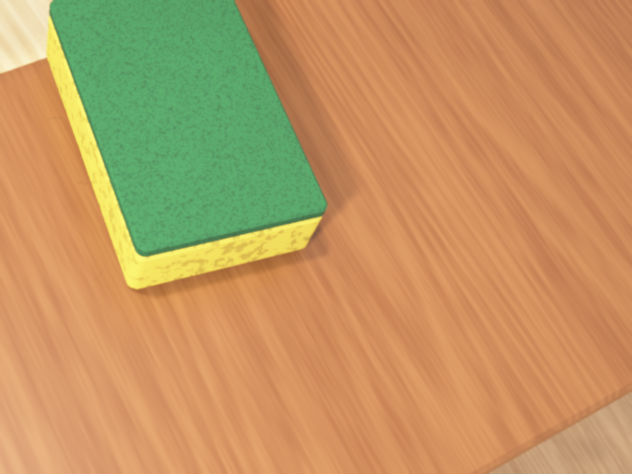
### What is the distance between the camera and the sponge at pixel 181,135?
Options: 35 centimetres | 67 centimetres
35 centimetres

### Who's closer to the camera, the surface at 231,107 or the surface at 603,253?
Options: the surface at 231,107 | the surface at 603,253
the surface at 231,107

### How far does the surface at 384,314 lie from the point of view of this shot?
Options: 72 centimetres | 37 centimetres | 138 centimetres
37 centimetres

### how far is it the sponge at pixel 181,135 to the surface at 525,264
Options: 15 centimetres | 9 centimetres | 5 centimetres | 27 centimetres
15 centimetres

